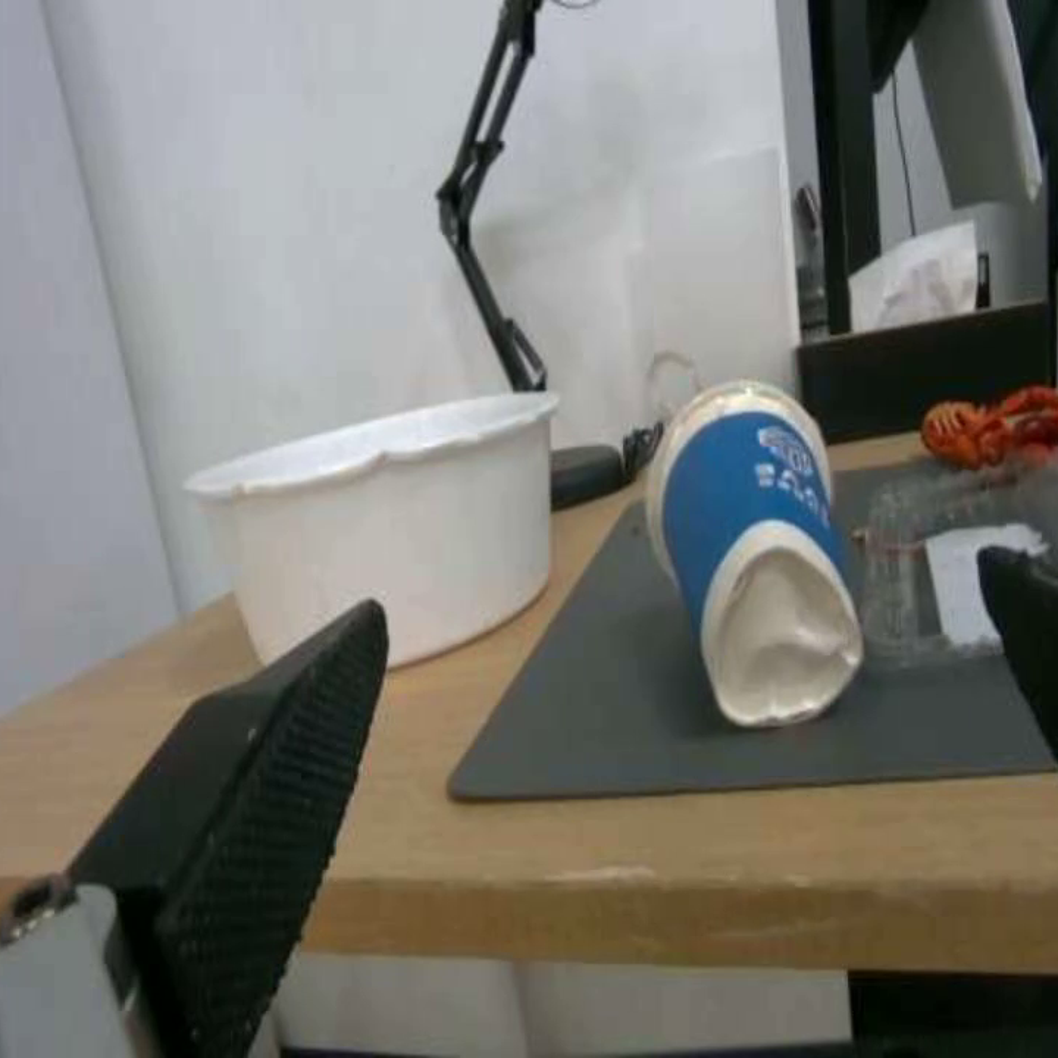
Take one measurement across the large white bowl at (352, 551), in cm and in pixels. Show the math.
Real size ≈ 18.1 cm
Endpoints: (234, 582), (548, 500)
Apparent size = √((548 - 234)² + (582 - 500)²) = 325 px
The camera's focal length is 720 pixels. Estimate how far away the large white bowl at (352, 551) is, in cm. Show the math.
Distance = focal length × real size / apparent size = 720 × 18.1 / 325 = 40.1 cm
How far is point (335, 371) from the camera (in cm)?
95.6
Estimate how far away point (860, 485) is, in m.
0.559
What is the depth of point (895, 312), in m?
0.733
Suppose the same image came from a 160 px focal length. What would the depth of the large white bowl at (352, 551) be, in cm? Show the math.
Distance = focal length × real size / apparent size = 160 × 18.1 / 325 = 8.9 cm
